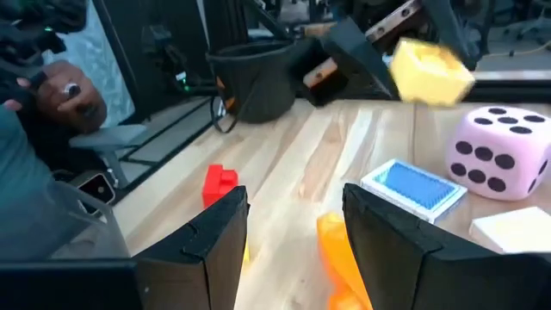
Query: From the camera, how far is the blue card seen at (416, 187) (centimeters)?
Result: Looks like 31.2 centimeters.
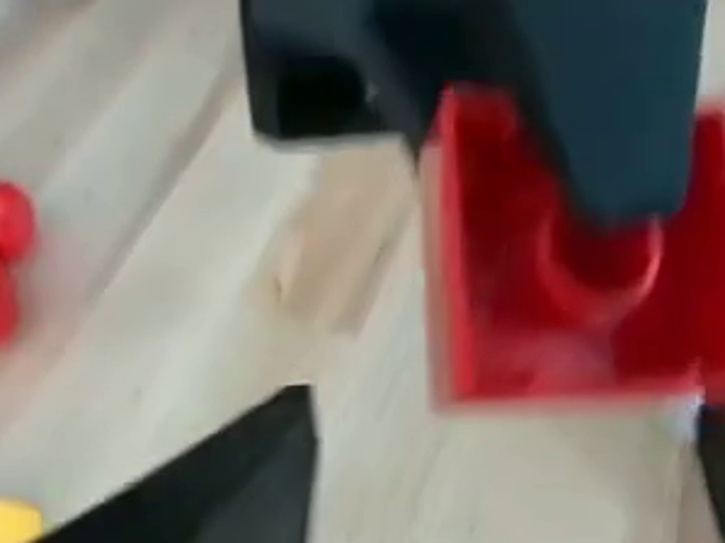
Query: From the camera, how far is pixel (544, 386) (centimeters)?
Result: Looks like 8.0 centimeters.
